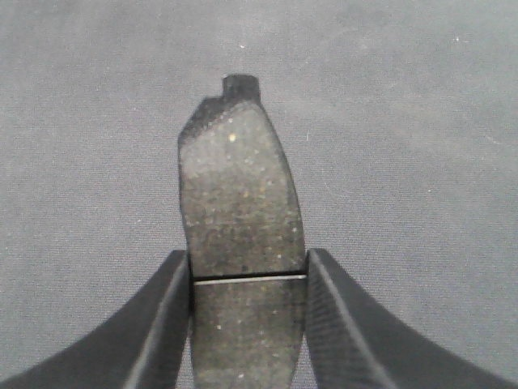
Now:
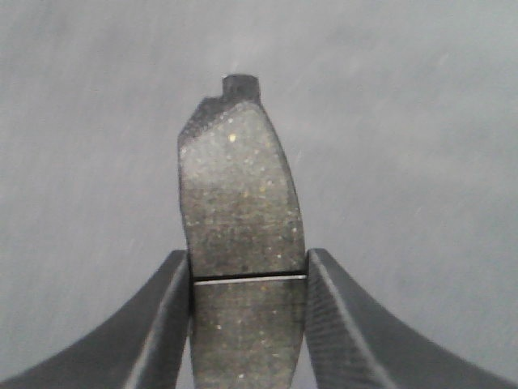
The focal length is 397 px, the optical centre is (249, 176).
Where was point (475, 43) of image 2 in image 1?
[489, 20]
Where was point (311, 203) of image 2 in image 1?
[319, 183]
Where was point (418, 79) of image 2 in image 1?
[430, 57]
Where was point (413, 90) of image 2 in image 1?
[425, 69]
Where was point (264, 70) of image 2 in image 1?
[271, 50]
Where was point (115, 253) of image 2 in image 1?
[121, 231]
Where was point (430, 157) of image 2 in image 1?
[442, 137]
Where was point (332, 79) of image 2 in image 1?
[341, 58]
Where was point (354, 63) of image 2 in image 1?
[364, 42]
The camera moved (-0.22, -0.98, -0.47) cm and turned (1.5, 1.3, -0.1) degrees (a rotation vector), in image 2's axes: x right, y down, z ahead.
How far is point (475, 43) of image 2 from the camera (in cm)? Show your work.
In image 1: (489, 20)
Lens distortion: small
With the camera's turn undone = (489, 20) rotated by (-1.5, -1.3, 0.1) degrees = (475, 34)
Shift in y = 34 − 43 = -9 px, too small to triangulate
Depth ≈ 51.6 cm
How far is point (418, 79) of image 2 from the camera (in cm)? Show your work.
In image 1: (430, 57)
Lens distortion: small
With the camera's turn undone = (430, 57) rotated by (-1.5, -1.3, 0.1) degrees = (418, 70)
Shift in y = 70 − 79 = -9 px, too small to triangulate
Depth ≈ 50.5 cm
